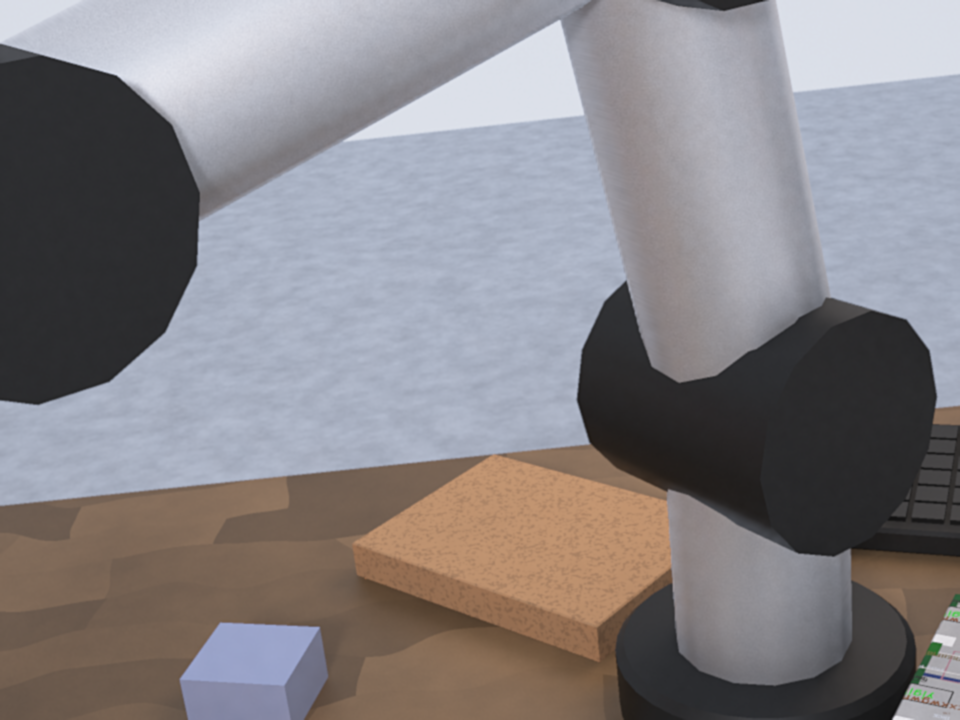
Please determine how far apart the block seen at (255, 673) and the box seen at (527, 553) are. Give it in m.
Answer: About 0.161m
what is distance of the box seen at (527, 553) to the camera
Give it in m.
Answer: About 0.796m
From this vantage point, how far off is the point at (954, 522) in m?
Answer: About 0.789m
